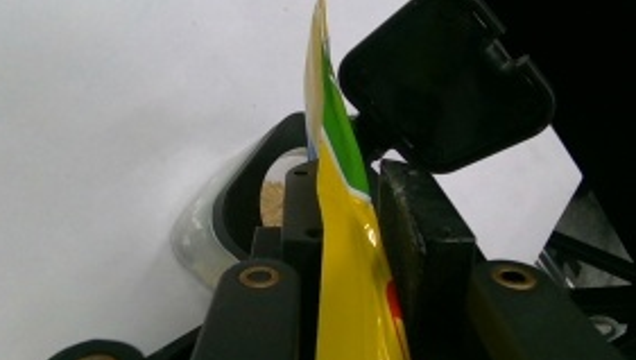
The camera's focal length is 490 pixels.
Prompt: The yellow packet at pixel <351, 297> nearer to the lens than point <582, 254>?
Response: Yes

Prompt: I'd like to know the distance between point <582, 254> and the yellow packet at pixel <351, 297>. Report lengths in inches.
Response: 57.4 in

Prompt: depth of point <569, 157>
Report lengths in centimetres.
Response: 46.1 cm

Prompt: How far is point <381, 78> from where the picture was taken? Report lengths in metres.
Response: 0.212 m

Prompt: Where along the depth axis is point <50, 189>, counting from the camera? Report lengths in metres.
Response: 0.234 m

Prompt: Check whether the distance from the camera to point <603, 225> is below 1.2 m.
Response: No

